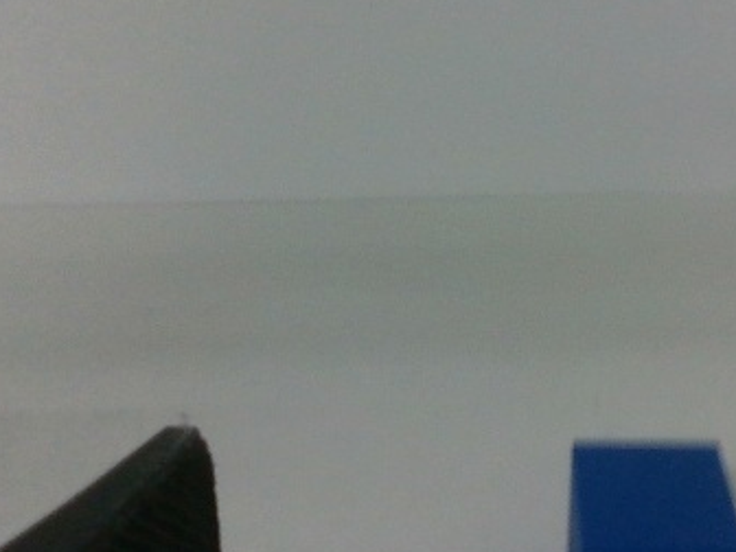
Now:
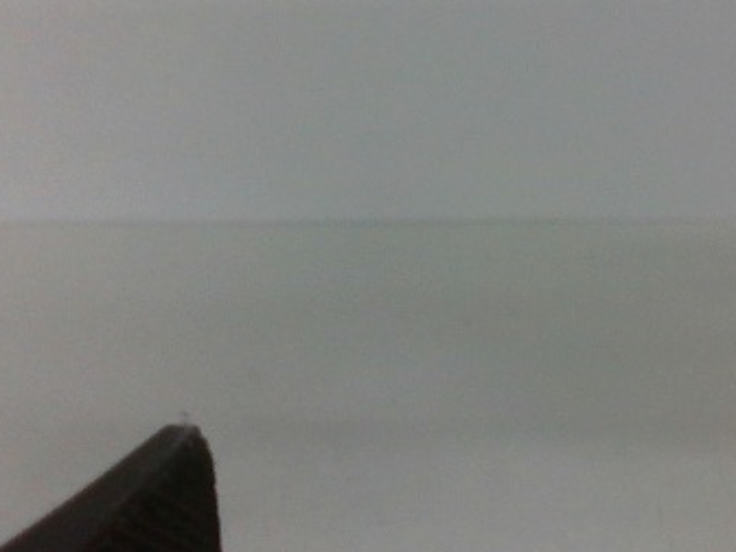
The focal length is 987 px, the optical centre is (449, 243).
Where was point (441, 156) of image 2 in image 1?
[355, 115]
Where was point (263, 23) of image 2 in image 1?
out of view
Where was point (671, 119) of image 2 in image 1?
[588, 69]
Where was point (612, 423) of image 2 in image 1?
[535, 336]
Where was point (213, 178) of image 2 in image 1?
[114, 144]
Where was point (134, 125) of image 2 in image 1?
[33, 79]
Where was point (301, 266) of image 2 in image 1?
[203, 232]
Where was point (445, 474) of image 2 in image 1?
[348, 378]
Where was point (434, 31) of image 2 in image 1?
out of view
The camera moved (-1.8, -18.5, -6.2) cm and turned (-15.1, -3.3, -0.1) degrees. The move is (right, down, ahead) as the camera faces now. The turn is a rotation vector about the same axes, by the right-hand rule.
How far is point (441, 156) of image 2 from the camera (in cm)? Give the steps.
In image 1: (355, 115)
Lens distortion: small
Without the rotation = (355, 115) rotated by (15.1, 3.3, 0.1) degrees = (408, -165)
Parallax in y = -165 - 156 = -321 px
Pixels from centre = -165 - 243 = -408 px
Depth = (focal length * move down - pixels from centre * move ahead) / parallax = (987 * (-18.5) - (-408) * (-6.2)) / (-321) = (-18259.5 - 2529.6) / (-321) = -20789.1 / (-321) = 64.8 cm
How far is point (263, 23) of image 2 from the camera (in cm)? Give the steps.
In image 1: out of view, so can't triangulate
Depth ≈ 59.0 cm
